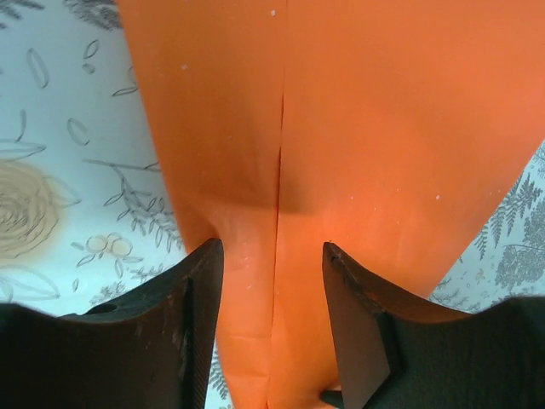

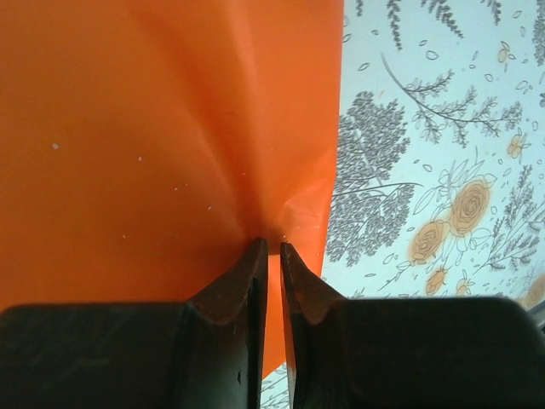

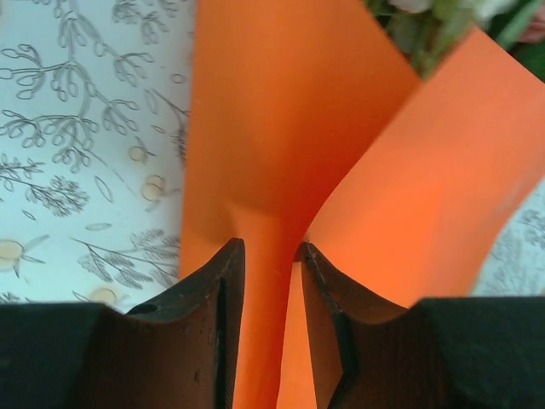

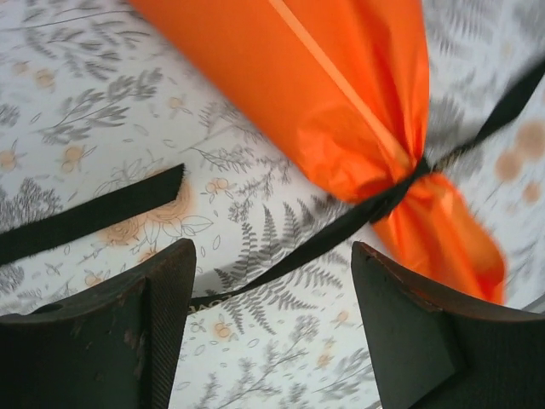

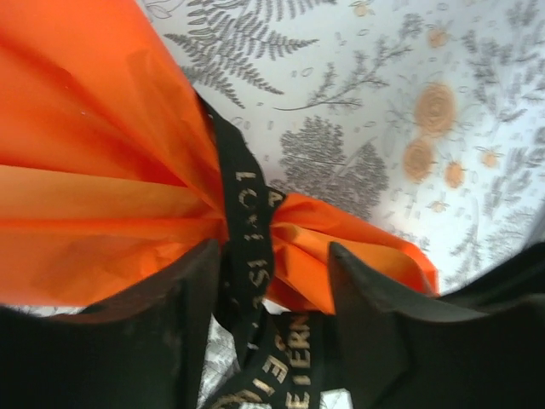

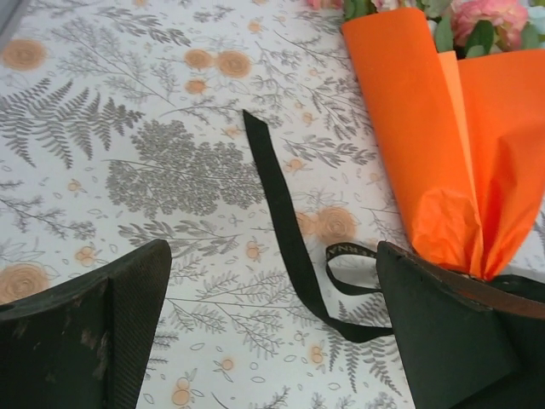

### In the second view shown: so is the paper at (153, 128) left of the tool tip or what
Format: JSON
{"value": true}

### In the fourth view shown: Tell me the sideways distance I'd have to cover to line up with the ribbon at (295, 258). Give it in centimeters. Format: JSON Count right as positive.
{"right_cm": 2.1}

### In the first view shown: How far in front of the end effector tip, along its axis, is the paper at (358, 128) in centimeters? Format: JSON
{"value_cm": 6.3}

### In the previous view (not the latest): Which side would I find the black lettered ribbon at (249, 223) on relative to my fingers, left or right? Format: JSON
{"value": "left"}

